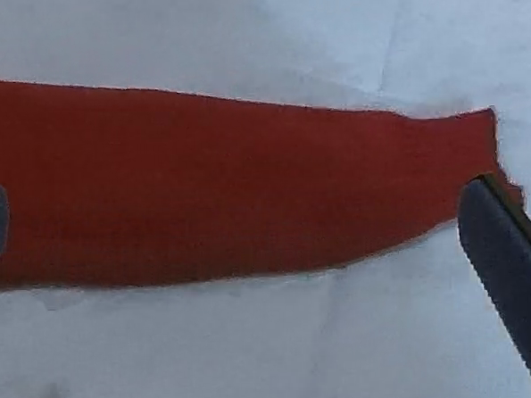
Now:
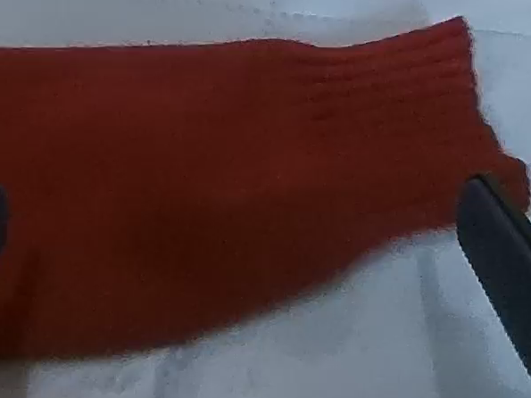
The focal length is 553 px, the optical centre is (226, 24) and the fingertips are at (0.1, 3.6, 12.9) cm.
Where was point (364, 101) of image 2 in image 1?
[416, 165]
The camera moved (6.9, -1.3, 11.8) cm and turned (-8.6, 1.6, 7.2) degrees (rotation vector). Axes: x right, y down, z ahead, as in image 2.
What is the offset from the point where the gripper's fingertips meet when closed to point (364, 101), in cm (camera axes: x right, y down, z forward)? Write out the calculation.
In image 1: (416, 165)
Lens distortion: too large to triangulate
Depth by eye ≈ 16.9 cm
Right of the camera = (x - centre x) · depth / focal length = (364 - 226) · 16.9 / 553 = 4.2 cm
Down from the camera = (y - centre y) · depth / focal length = (101 - 24) · 16.9 / 553 = 2.4 cm
Offset = (right, down, depth) - fingertips = (4.2, 2.4, 16.9) - (0.1, 3.6, 12.9) = (4.1, -1.2, 4.0) cm
Between the fingers? no
